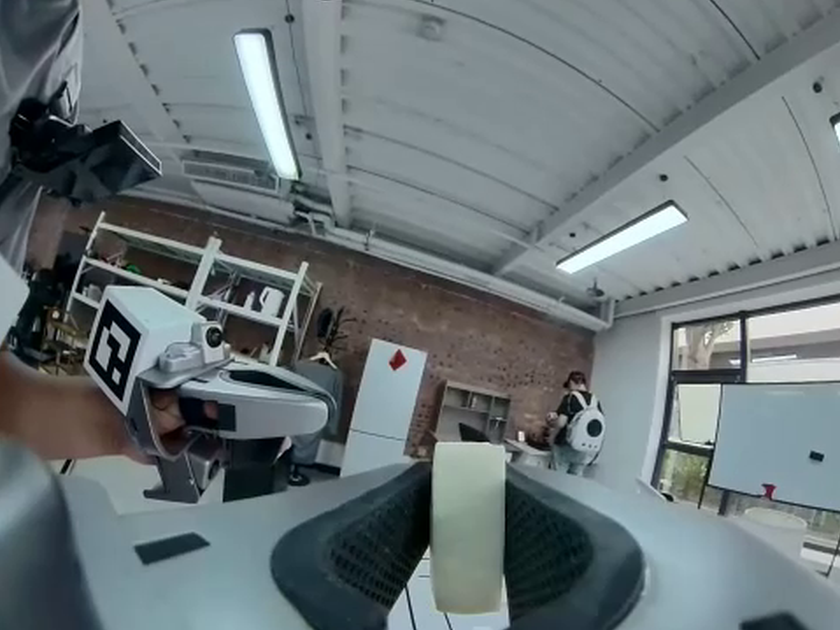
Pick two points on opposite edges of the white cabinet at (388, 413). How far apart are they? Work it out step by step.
True span ≈ 52.7 cm
Endpoints: (355, 406), (411, 419)
Span in pixels = √((411 − 355)² + (419 − 406)²) = 57 px
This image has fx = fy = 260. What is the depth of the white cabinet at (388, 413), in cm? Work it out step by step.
Distance from the camera = focal length × true span / span in pixels = 260 × 52.7 / 57 = 240.4 cm
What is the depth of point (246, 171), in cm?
186.2
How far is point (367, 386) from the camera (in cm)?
228.4
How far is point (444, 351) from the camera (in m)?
3.17
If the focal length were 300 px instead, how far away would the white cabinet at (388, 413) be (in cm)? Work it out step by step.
Distance from the camera = focal length × true span / span in pixels = 300 × 52.7 / 57 = 277.4 cm
